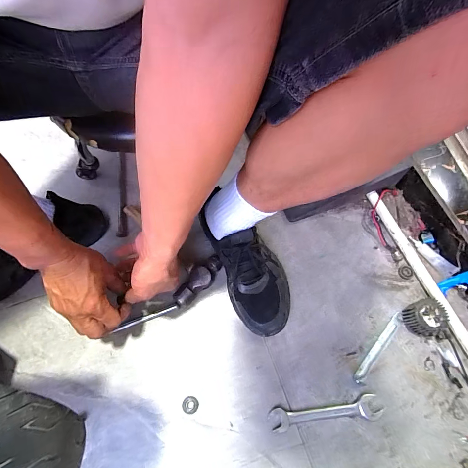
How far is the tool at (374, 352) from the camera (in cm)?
50.0
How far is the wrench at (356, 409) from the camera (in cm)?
46.3
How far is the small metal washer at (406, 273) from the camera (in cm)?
54.7
